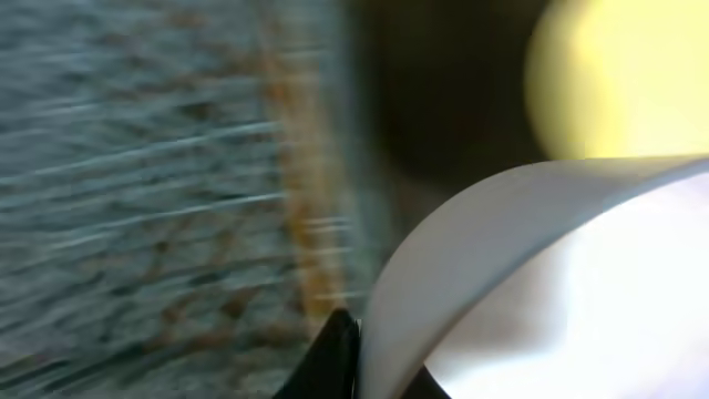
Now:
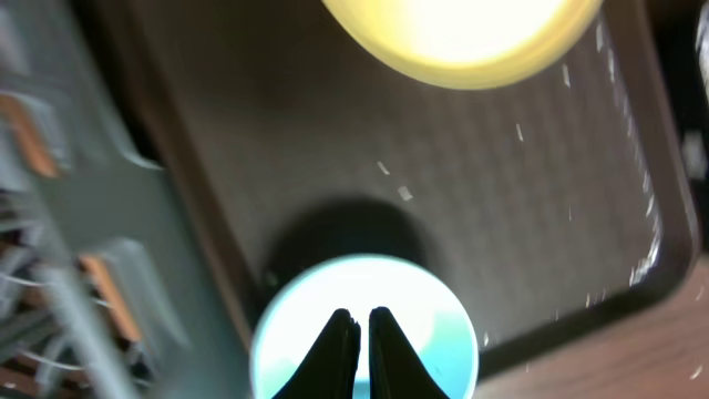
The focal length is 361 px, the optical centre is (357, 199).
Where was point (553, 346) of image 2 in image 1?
out of view
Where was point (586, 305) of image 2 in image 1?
out of view
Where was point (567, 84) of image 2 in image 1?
out of view
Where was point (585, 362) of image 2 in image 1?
out of view
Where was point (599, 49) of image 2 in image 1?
out of view
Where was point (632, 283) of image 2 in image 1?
out of view
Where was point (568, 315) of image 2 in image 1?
out of view
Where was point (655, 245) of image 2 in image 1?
out of view
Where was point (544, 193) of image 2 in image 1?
out of view
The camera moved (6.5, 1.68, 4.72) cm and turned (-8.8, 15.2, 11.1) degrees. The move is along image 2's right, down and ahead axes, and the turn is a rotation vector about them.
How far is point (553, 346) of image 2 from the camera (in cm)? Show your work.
Same point in image 1: out of view, so can't triangulate
Depth by eye ≈ 24.9 cm
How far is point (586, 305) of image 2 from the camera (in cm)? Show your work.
Same point in image 1: out of view, so can't triangulate
Depth by eye ≈ 25.0 cm
